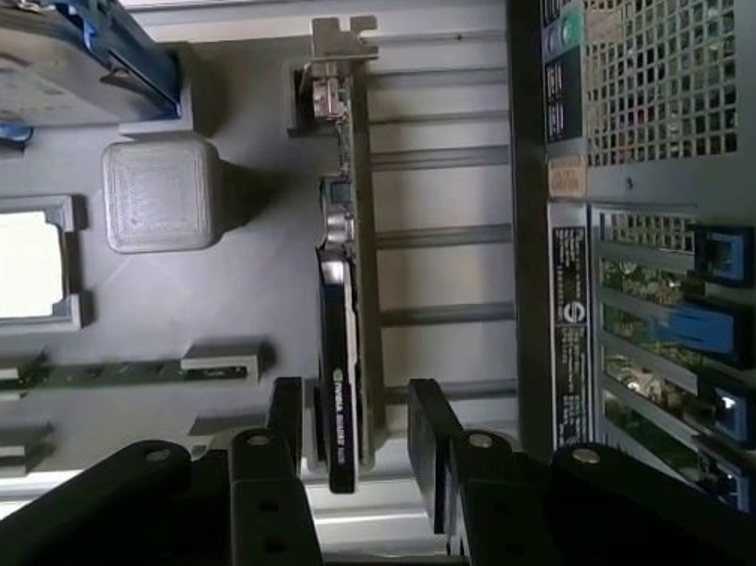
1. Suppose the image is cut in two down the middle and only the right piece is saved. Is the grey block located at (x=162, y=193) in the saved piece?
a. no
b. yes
a
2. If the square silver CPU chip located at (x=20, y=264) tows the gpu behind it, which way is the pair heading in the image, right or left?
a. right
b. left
b
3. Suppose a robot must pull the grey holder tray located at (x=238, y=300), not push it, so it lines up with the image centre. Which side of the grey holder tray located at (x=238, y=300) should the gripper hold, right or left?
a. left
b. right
b
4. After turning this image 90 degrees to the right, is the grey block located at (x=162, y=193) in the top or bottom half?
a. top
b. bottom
a
